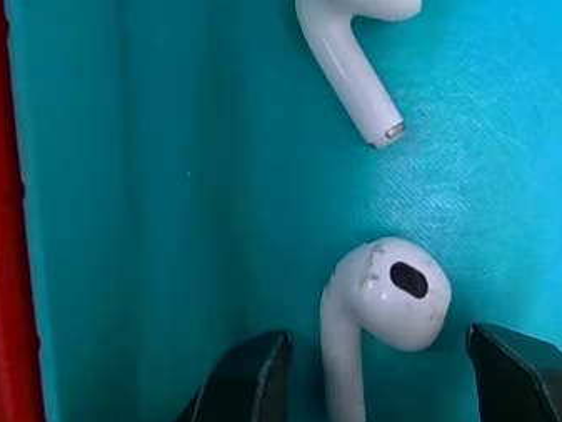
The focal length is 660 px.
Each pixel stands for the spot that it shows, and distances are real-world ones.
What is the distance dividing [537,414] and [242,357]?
0.036 meters

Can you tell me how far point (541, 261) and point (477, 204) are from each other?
0.014 metres

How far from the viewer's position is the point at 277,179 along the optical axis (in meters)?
0.095

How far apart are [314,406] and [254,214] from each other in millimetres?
30

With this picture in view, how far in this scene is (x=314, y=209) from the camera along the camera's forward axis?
9.5 centimetres

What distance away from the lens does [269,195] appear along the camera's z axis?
0.314 feet

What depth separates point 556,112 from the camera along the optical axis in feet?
0.317

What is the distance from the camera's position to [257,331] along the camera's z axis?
0.099 meters

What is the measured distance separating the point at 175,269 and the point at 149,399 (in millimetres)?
19

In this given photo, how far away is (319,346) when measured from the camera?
0.097 metres

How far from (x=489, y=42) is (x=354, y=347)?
0.158 feet

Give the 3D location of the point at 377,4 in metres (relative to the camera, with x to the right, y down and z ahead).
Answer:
(0.013, -0.027, 0.086)

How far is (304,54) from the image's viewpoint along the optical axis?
92 millimetres

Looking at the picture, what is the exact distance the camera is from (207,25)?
0.303 ft

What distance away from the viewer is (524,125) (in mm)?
95

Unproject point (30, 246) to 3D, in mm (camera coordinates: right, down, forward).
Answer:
(-27, 4, 74)

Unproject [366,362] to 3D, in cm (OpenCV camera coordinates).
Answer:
(1.3, 2.2, 9.6)
